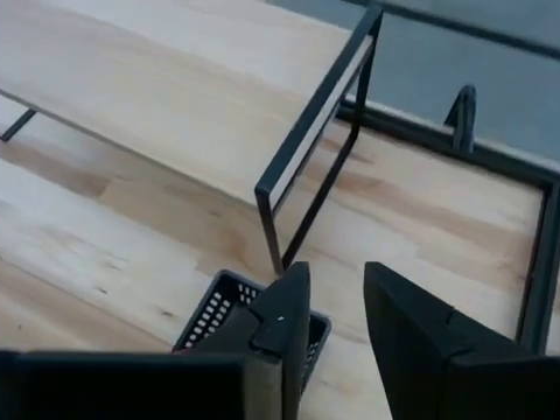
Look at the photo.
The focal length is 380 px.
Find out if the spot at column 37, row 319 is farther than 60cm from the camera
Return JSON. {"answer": false}
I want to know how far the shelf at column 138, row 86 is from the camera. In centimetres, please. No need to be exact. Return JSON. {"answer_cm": 33}
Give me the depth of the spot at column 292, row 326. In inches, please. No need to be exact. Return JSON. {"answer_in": 3}
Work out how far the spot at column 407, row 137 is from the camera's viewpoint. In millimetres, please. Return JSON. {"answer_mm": 457}
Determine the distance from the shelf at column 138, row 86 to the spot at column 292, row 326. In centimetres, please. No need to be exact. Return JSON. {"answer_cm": 31}
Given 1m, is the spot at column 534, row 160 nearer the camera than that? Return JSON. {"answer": true}
